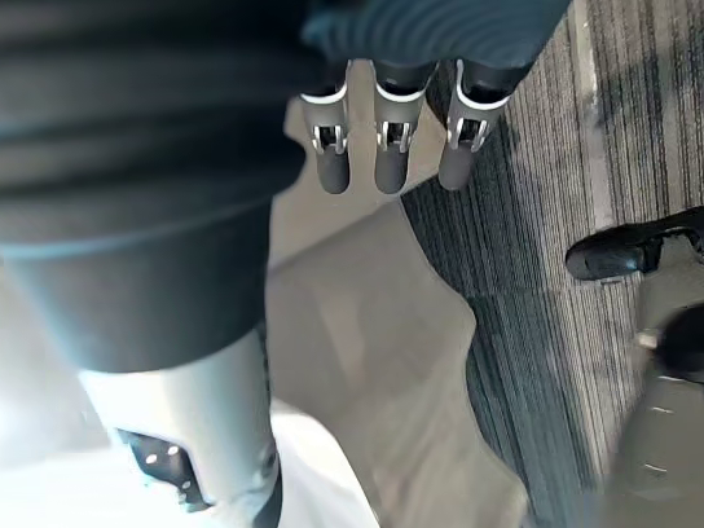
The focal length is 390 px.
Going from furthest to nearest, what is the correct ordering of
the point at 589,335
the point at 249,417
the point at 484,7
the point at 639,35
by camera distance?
the point at 589,335
the point at 639,35
the point at 249,417
the point at 484,7

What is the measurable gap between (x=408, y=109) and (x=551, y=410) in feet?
2.549

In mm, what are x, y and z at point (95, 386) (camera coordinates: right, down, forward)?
(-45, 22, 70)

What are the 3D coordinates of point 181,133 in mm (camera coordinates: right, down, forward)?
(-22, -16, 51)

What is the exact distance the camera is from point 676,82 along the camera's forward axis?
478mm

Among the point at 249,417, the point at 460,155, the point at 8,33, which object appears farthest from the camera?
the point at 460,155

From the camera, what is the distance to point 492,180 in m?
0.614

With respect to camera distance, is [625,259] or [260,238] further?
[625,259]

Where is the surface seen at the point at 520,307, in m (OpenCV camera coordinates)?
(0.297, 0.077, 0.674)

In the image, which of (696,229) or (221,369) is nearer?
(221,369)

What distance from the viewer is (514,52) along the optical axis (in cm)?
7.1

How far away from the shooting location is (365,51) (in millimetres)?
65

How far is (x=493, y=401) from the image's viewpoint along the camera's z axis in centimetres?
78.9

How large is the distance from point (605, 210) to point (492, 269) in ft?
0.618

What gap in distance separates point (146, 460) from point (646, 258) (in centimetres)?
63.1

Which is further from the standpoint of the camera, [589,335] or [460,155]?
[589,335]

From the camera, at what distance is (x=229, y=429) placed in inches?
3.10

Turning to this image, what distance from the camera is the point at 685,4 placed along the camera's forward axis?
17.64 inches

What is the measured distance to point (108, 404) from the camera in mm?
72

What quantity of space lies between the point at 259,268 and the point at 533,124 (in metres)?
0.597

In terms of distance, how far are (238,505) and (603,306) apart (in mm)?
668

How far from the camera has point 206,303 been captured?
6.5cm

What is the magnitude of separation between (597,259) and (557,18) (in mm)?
598
